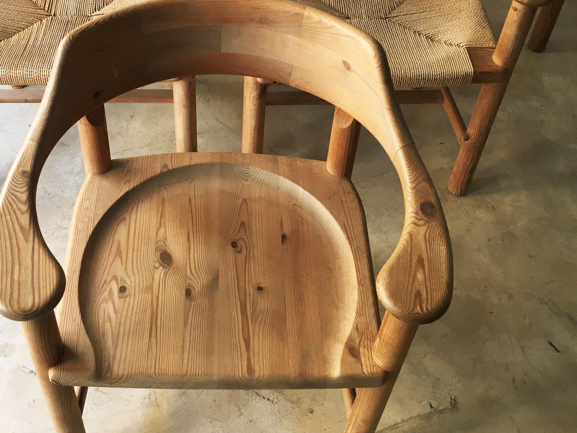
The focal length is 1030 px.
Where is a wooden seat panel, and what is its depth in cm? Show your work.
Pixel: (217, 277)
Edges: (67, 274), (373, 280)
Span in pixels = sqrt((373 - 67)^2 + (280 - 274)^2) = 306 px
Physical span ≈ 44.6 cm
Depth = focal length * physical span / span in pixels = 1030 * 44.6 / 306 = 150.1 cm
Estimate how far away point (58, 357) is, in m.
1.40
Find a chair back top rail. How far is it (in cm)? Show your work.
Pixel: (221, 50)
Edges: (33, 125), (406, 125)
Span in pixels = 406 - 33 = 373 px
Physical span ≈ 51.7 cm
Depth = focal length * physical span / span in pixels = 1030 * 51.7 / 373 = 142.8 cm
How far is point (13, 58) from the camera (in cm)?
179.3
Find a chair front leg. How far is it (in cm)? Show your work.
Pixel: (490, 97)
Edges: (454, 193), (524, 5)
Span in pixels = sqrt((524 - 454)^2 + (193 - 5)^2) = 201 px
Physical span ≈ 38.4 cm
Depth = focal length * physical span / span in pixels = 1030 * 38.4 / 201 = 196.8 cm
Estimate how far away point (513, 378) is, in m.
1.86
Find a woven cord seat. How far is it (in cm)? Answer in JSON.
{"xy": [37, 7], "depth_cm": 190.9}
